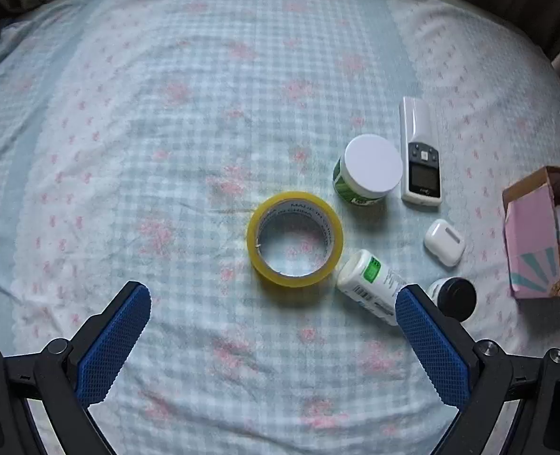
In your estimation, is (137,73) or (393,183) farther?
(137,73)

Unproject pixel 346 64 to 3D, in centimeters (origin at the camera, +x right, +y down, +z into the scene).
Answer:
(10.2, -24.3, 38.0)

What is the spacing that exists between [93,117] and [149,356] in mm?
331

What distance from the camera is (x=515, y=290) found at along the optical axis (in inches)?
12.38

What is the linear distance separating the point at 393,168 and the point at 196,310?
0.258 meters

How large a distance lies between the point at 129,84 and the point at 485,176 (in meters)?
0.550

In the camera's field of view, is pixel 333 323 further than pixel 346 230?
No

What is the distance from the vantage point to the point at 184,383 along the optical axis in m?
0.271

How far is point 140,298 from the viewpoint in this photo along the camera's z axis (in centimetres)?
10.2

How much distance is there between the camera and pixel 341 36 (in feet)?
1.297

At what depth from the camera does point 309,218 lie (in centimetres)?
32.6

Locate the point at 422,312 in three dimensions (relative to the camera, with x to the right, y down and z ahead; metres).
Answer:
(0.048, 0.029, 0.088)

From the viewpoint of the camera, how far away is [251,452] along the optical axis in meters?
0.254

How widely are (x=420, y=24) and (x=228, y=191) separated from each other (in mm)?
500

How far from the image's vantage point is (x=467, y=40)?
0.428 meters

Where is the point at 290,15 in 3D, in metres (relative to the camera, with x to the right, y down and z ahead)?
(0.021, -0.358, 0.399)

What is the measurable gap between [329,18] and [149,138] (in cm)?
36.3

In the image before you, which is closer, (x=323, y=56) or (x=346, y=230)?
(x=346, y=230)

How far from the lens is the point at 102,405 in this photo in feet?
0.825

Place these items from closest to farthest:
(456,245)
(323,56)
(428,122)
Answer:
(456,245)
(428,122)
(323,56)

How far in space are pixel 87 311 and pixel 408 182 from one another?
41.7cm

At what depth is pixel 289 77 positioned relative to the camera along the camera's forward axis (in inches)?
14.48

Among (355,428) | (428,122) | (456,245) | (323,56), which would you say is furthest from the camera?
(323,56)
